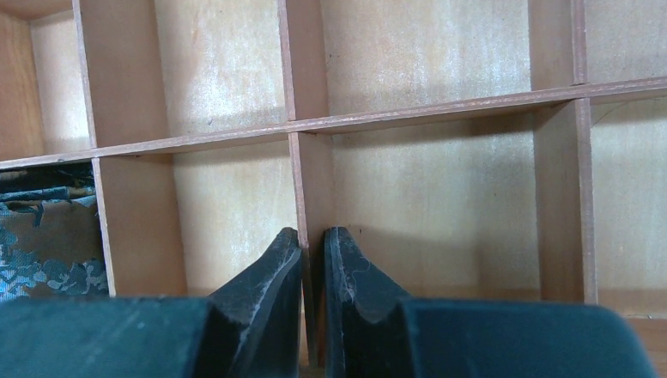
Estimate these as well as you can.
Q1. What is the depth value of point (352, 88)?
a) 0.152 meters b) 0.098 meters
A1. a) 0.152 meters

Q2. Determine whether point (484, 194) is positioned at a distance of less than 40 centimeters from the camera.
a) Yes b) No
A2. a) Yes

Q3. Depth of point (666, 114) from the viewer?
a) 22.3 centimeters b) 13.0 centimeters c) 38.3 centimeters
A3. b) 13.0 centimeters

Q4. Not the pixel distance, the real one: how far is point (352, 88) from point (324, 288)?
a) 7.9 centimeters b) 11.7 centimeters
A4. a) 7.9 centimeters

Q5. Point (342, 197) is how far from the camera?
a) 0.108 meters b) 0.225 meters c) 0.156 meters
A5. c) 0.156 meters

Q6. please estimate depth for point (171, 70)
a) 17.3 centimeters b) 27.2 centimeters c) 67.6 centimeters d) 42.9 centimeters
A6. a) 17.3 centimeters

